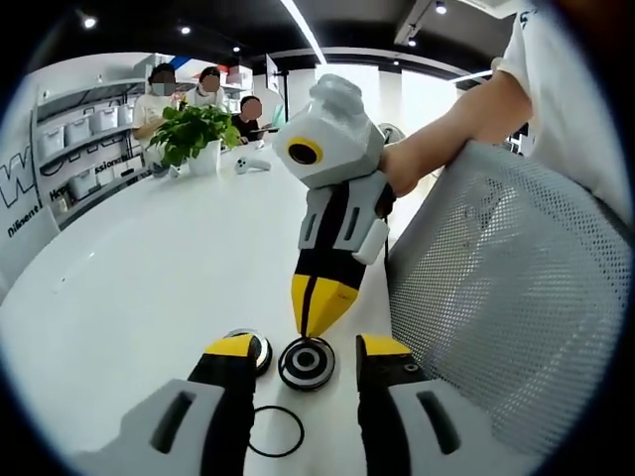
Prompt: which is nearer, pixel (268,247) or pixel (239,153)
Response: Pixel (268,247).

Prompt: which is nearer, pixel (262,304) or pixel (230,169)
Response: Pixel (262,304).

Prompt: which is nearer, pixel (380,286) or pixel (275,321)
Response: Pixel (275,321).

Prompt: Say the depth of pixel (320,332).
Response: 15.3 cm.

Prompt: What's the as-the-crow-flies distance from pixel (230,169) to pixel (239,153)?
Response: 47.0 cm.

Prompt: How far is it from pixel (320,332) over to pixel (262,304)?
Response: 7.8 cm.

